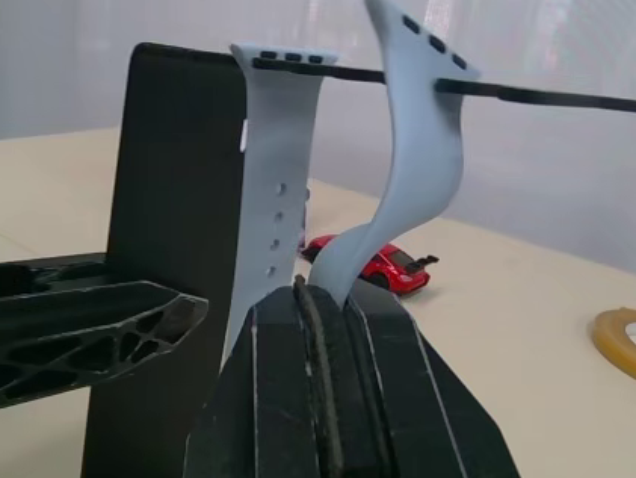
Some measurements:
How far away from the viewer does the spot at (x=254, y=118) sit?
(a) 0.125 metres
(b) 0.193 metres
Answer:
a
Identify the one closer to the camera: the spot at (x=27, y=336) or the spot at (x=204, y=270).
(a) the spot at (x=27, y=336)
(b) the spot at (x=204, y=270)
Answer:
a
Which is nearer in depth, the spot at (x=452, y=421) or the spot at (x=518, y=257)?
(a) the spot at (x=518, y=257)
(b) the spot at (x=452, y=421)
Answer:
b
Find the distance between the spot at (x=141, y=64) and the camera.
(a) 0.043 metres
(b) 0.025 metres
(c) 0.129 metres
(d) 0.074 metres
Answer:
c
Estimate the distance between the camera and the spot at (x=307, y=409).
(a) 0.043 metres
(b) 0.029 metres
(c) 0.064 metres
(d) 0.095 metres
Answer:
c
Length of the straight line joining the spot at (x=254, y=118) and the spot at (x=141, y=64)?
(a) 0.008 metres
(b) 0.019 metres
(c) 0.029 metres
(d) 0.013 metres
Answer:
c
